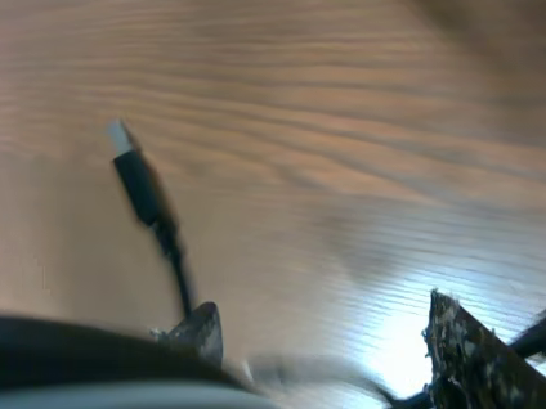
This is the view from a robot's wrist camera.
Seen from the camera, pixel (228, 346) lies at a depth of 0.314 metres.
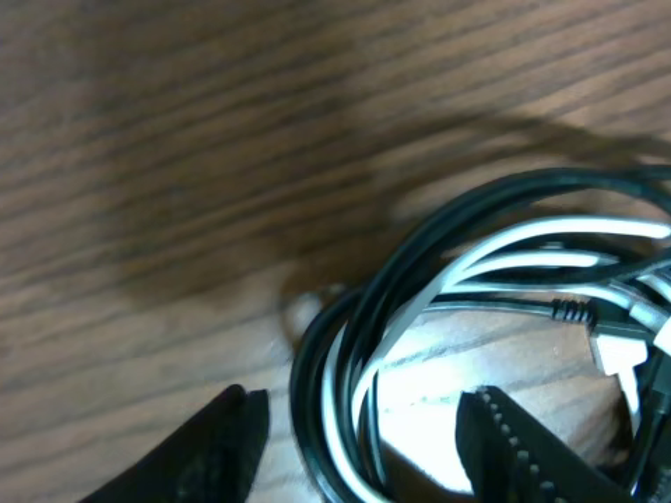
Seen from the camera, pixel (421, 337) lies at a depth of 0.129 metres.
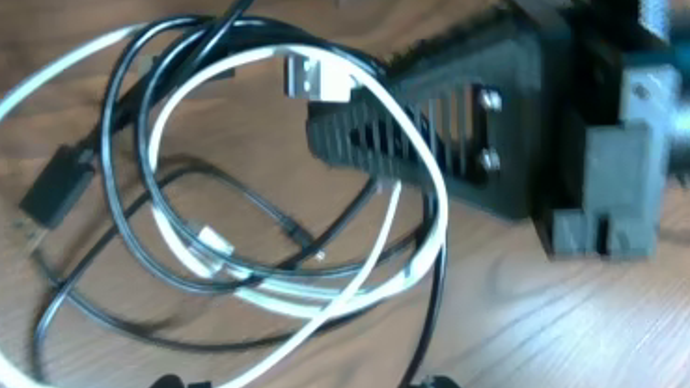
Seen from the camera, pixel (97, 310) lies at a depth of 0.290 metres.
